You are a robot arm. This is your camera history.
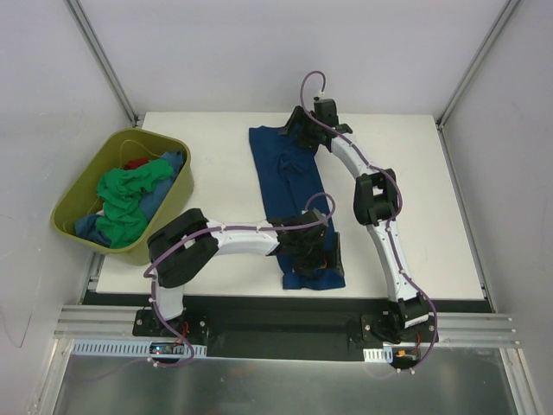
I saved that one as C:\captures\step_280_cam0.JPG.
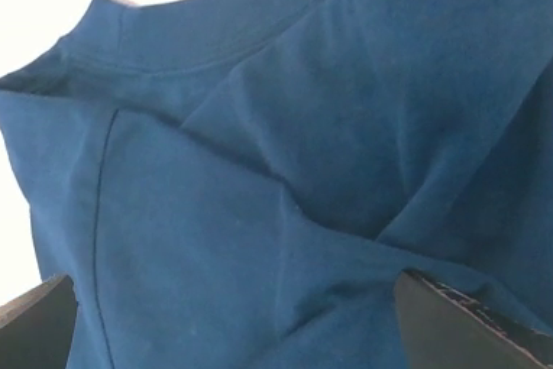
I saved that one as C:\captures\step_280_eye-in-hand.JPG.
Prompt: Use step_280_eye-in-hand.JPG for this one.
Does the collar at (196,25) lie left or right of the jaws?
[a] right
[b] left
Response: [b] left

